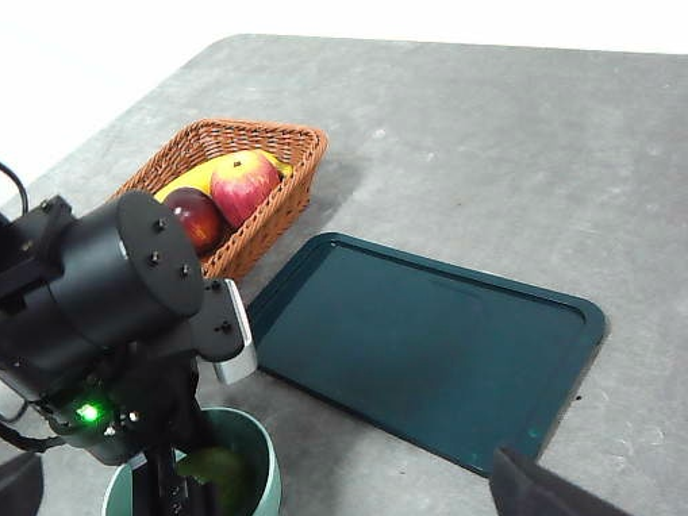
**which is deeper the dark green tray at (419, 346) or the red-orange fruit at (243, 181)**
The red-orange fruit

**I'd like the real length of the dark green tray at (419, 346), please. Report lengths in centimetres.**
About 27.0 cm

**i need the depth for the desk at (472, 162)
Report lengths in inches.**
About 24.6 in

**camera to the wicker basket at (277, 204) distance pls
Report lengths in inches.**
About 22.2 in

